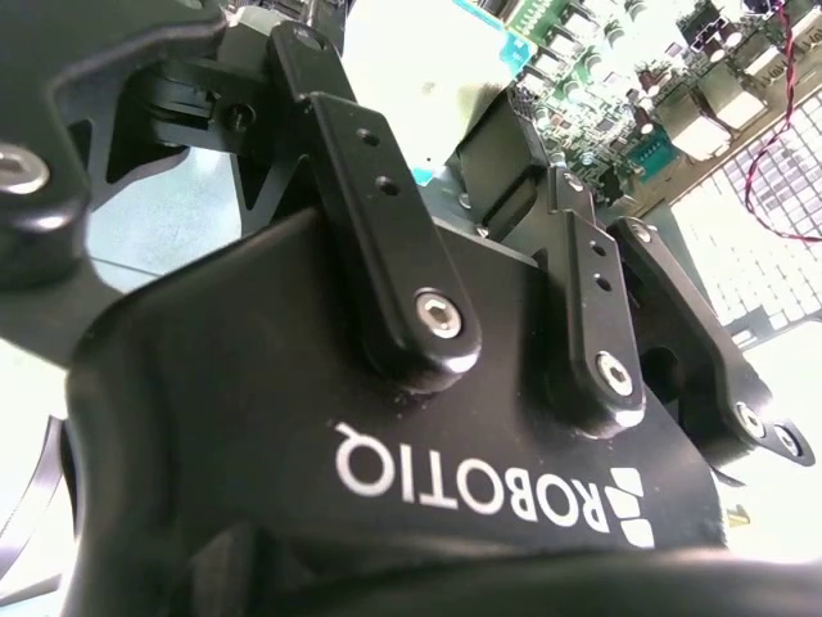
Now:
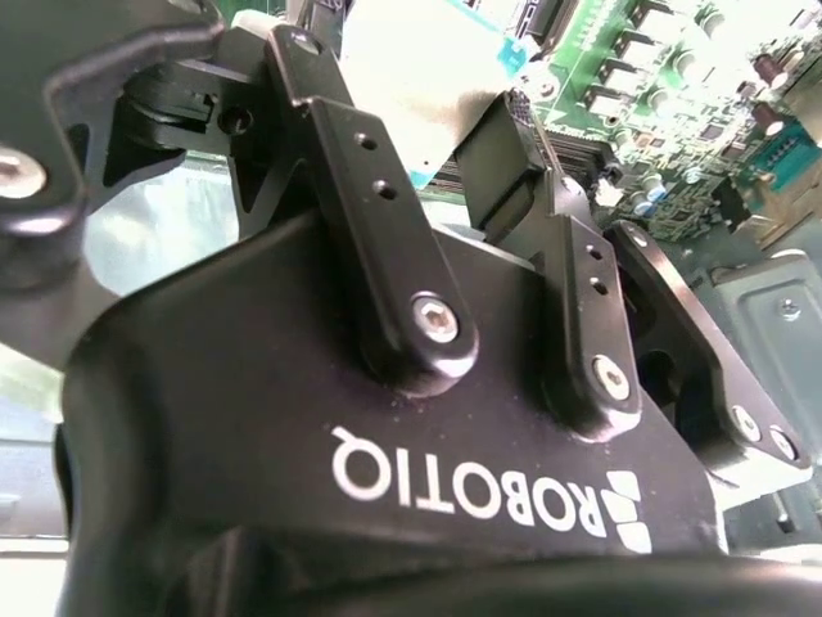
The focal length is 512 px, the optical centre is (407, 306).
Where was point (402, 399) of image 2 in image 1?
moved
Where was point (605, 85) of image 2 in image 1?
[534, 66]
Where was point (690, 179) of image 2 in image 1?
[585, 161]
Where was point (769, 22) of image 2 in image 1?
[652, 46]
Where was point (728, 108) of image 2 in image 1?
[618, 108]
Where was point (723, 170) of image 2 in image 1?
[609, 159]
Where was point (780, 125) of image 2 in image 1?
[651, 127]
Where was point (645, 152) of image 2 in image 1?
[556, 130]
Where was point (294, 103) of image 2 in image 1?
moved
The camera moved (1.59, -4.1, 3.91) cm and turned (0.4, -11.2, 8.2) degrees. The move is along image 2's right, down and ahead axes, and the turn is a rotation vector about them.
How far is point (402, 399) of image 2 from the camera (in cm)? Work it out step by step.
Match in image 1: it moved, so can't triangulate
Depth ≈ 7.0 cm
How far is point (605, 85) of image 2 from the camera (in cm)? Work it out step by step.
Match in image 1: (534, 66)
Lens distortion: small
With the camera's turn undone = (534, 66) rotated by (-0.4, 11.2, -8.2) degrees = (607, 31)
Disparity in y = 31 − 85 = -54 px
Pixels from centre = 31 − 306 = -275 px
Depth = (focal length × move down − pixels from centre × move ahead) ÷ disparity = (512 × (-4.1) − (-275) × 3.91) ÷ (-54) = (-2099.2 − (-1075.25)) ÷ (-54) = -1023.95 ÷ (-54) = 19.0 cm
